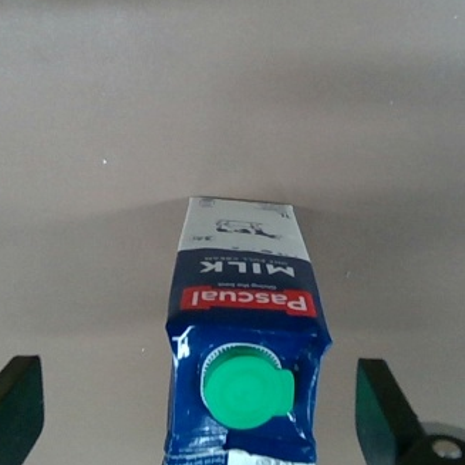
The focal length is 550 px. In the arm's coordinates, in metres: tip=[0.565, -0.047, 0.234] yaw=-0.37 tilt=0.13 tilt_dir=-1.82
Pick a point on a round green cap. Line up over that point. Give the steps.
Round green cap: at (246, 391)
Where the gripper would land: (207, 273)
Error right in the image ≈ 0.016 m
Error up in the image ≈ -0.029 m
Image right, in the arm's axes = (cos(yaw), sin(yaw)) = (cos(-0.37), sin(-0.37)) = (0.932, -0.362)
Image up, in the arm's axes = (-sin(yaw), cos(yaw)) = (0.362, 0.932)
Move = error right × image right + error up × image up = 0.016 × (0.932, -0.362) + (-0.029) × (0.362, 0.932) = (0.004, -0.033) m
New position = tip + move = (0.565, -0.047) + (0.004, -0.033) = (0.569, -0.080) m
Distance to move = √(0.004² + (-0.033)²) = 0.033 m
Lined up before moving (within 0.02 m)? 0.033 ≥ 0.02, so no
